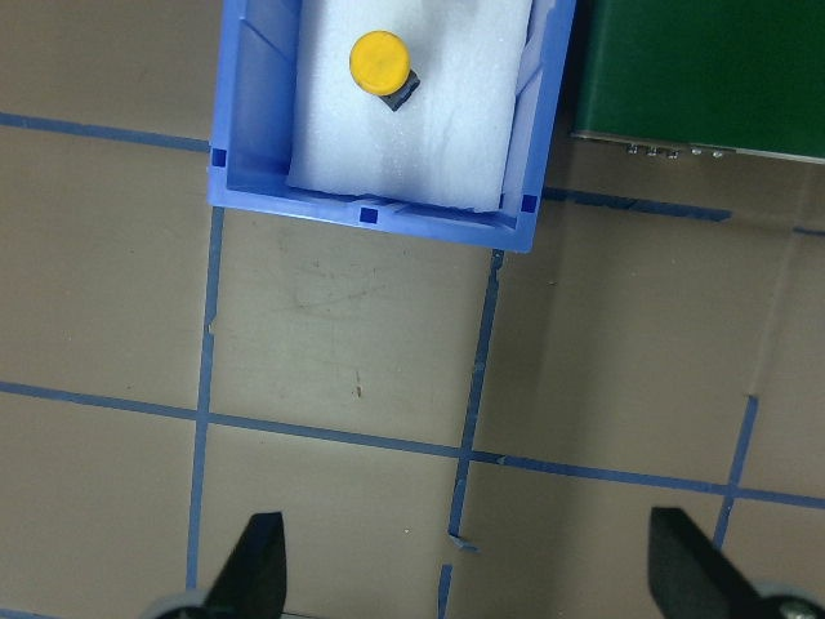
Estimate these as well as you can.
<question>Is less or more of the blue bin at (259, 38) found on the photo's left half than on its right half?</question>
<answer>more</answer>
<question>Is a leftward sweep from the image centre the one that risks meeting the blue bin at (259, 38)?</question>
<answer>yes</answer>
